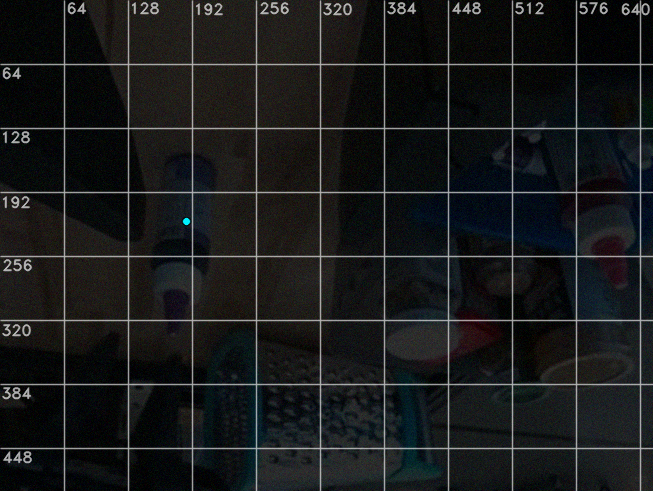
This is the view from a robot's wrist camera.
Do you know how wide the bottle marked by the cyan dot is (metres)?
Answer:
The bottle marked by the cyan dot: about 0.032 m.
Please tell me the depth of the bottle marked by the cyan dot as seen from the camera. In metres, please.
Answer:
0.353 m.
